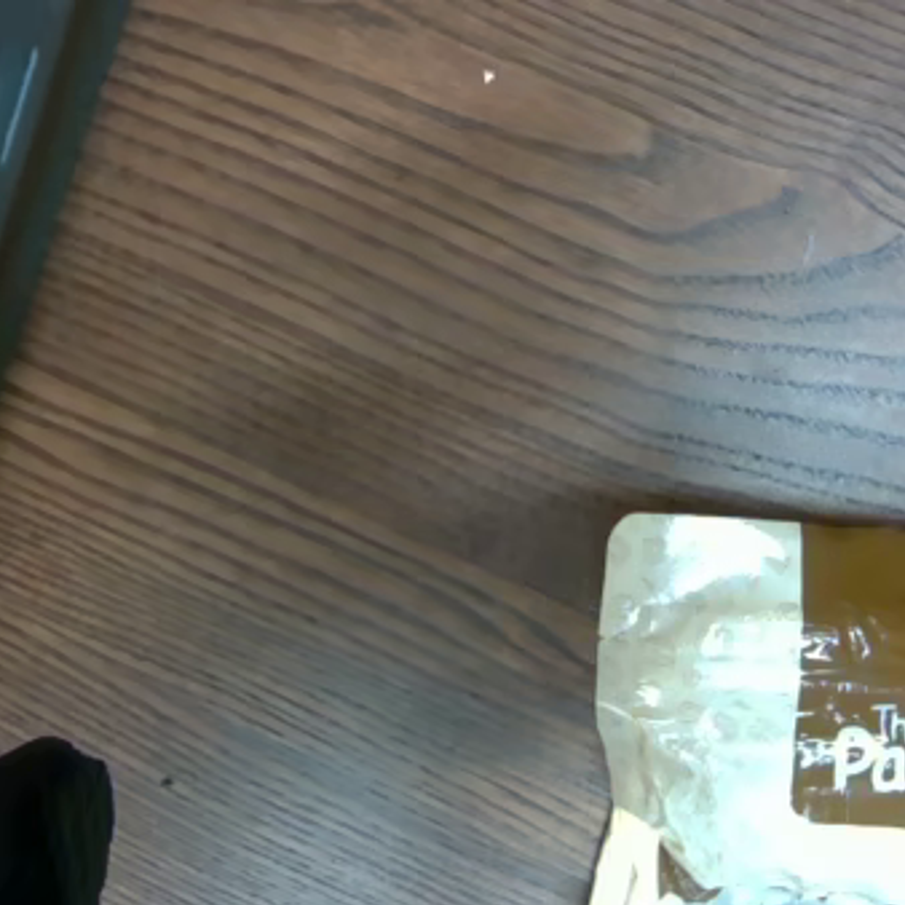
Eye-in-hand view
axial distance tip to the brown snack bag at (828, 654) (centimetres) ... 8.2
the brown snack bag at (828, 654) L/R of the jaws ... right
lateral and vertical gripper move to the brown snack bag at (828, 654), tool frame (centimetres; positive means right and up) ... 7.1, -4.4
